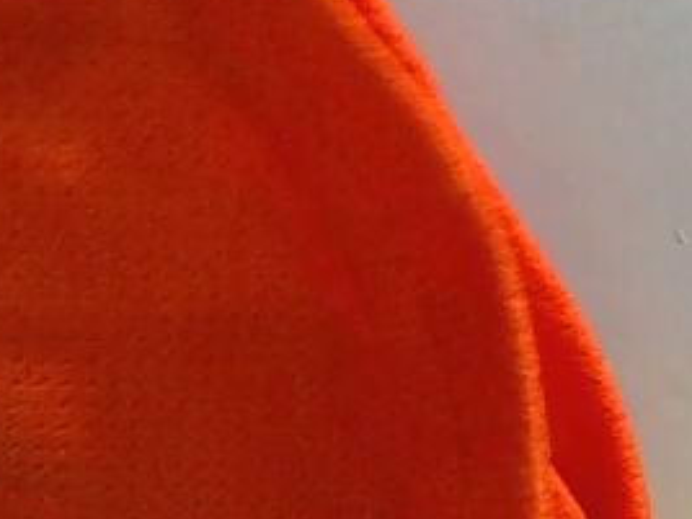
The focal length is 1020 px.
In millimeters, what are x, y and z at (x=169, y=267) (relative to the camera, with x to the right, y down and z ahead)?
(-14, 1, 83)

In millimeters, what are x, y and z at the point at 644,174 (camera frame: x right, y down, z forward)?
(24, -7, 79)

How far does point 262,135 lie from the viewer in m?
0.08

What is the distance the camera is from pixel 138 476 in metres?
0.09

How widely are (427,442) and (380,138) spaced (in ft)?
0.08

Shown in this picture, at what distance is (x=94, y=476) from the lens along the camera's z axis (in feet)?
0.28

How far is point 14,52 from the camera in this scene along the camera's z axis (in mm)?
81

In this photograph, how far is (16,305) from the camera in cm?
8.5

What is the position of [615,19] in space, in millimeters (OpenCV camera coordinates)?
(21, -18, 77)

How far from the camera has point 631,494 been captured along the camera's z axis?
0.08 metres

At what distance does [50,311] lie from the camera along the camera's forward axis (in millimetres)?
85

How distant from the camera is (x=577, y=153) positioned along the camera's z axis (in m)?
0.08

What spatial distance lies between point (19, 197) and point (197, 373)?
19 mm

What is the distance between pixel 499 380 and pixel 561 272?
1.4 cm

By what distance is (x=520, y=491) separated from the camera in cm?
7.0
